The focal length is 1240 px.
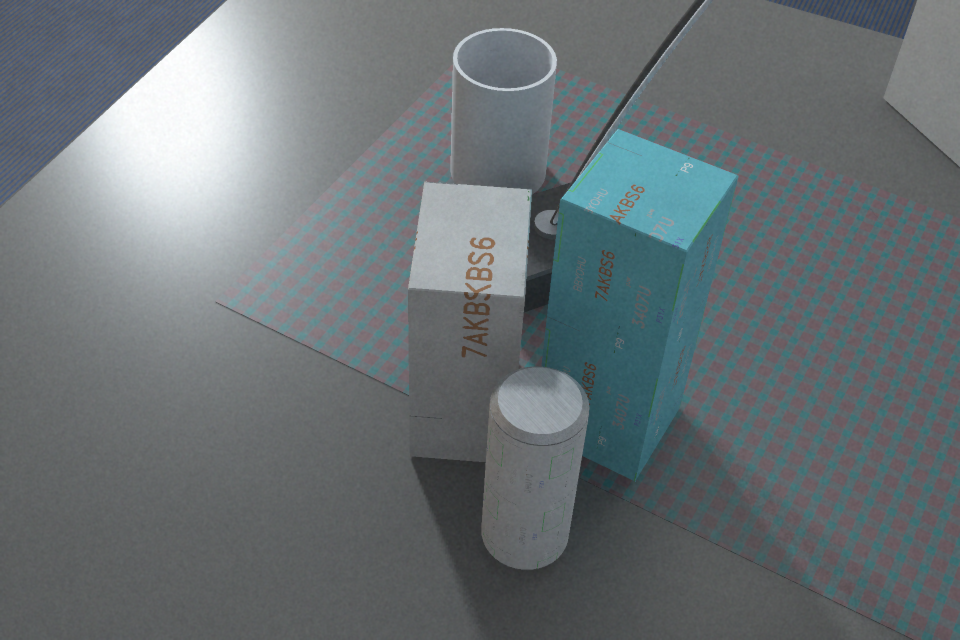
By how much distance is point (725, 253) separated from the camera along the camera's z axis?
3.037 ft

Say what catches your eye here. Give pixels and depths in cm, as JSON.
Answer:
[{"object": "can", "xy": [532, 465], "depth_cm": 65.6}, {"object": "mug", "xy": [502, 117], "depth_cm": 89.2}]

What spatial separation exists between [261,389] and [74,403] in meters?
0.121

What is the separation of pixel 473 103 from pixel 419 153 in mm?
110

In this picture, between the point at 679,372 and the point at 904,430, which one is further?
the point at 904,430

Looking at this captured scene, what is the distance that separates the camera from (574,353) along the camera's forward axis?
2.402ft

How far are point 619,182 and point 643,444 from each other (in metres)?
0.177

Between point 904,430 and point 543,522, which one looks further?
point 904,430

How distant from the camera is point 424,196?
2.378 ft

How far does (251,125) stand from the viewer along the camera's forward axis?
1.006 meters

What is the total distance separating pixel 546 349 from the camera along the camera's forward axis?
0.744 metres

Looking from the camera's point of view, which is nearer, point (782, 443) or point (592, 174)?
point (592, 174)

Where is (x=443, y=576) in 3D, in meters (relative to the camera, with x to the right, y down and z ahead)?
(-0.022, 0.152, 0.736)

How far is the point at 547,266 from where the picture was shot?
33.82 inches

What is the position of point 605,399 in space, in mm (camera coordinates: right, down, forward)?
(76, 48, 745)

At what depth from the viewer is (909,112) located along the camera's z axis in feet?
3.386

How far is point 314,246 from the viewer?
0.915 m

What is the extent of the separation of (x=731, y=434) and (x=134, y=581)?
386mm
